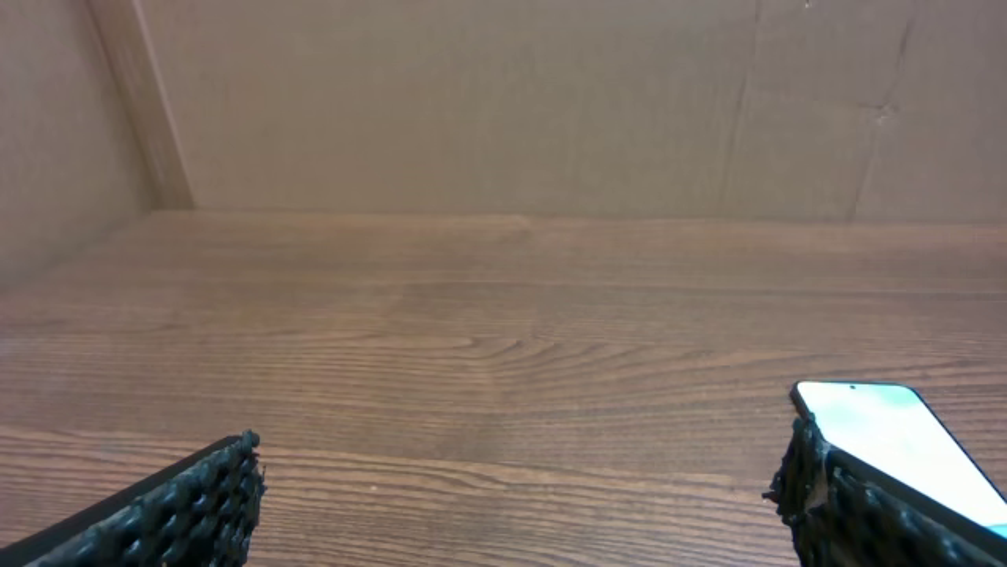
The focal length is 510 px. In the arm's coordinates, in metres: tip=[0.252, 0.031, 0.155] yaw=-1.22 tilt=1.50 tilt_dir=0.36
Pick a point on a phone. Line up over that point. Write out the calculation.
Phone: at (899, 444)
Where the gripper would land: below the image
Gap right in the image ~ 0.229 m
Gap up in the image ~ 0.145 m
Image right, in the arm's axes = (cos(yaw), sin(yaw)) = (cos(-1.22), sin(-1.22)) = (0.344, -0.939)
Image up, in the arm's axes = (-sin(yaw), cos(yaw)) = (0.939, 0.344)
Move = gap right * image right + gap up * image up = 0.229 * (0.344, -0.939) + 0.145 * (0.939, 0.344) = (0.215, -0.165) m
Goal = tip + move = (0.252, 0.031) + (0.215, -0.165) = (0.467, -0.134) m
Length of the move = sqrt(0.215**2 + (-0.165)**2) = 0.271 m
Already lined up (within 0.02 m)? 0.271 >= 0.02, so no
